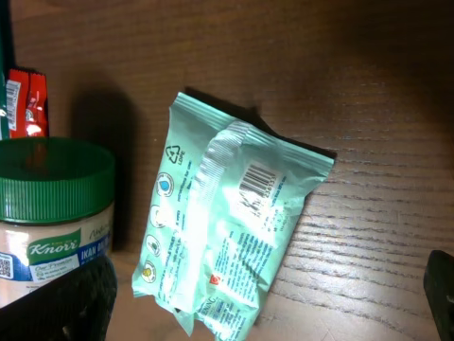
Which side of the image centre has room free of the green-lidded Knorr jar, right or left?

Right

To put the green-lidded Knorr jar on the opposite side of the mint-green packet at (236, 179) in the camera's view, should it be moved right or left?

Right

